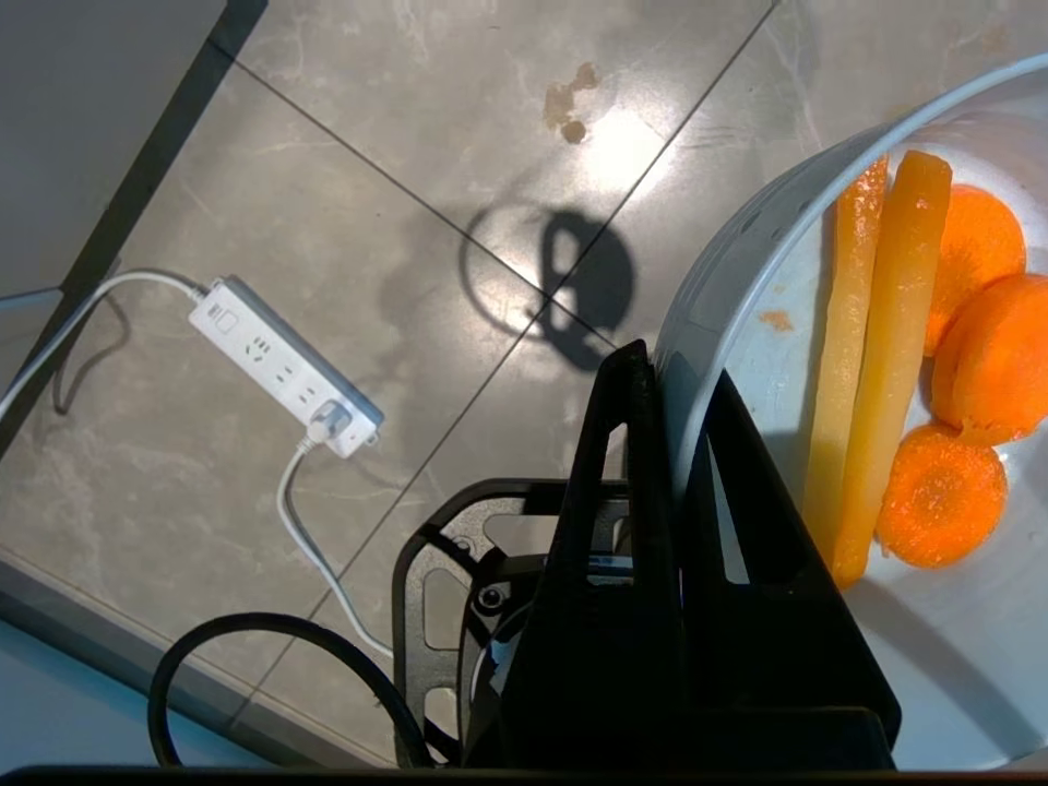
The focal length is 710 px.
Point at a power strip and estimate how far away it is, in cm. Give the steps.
Position in the image: (236, 320)
Endpoints: (207, 293), (370, 444)
Size in pixels = sqrt((370 - 207)^2 + (444 - 293)^2) = 222 px
Actual size: about 21.5 cm
Distance = focal length * actual size / size in pixels = 710 * 21.5 / 222 = 68.8 cm
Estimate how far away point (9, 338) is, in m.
0.59
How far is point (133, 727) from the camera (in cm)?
76.8
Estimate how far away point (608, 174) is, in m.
0.71
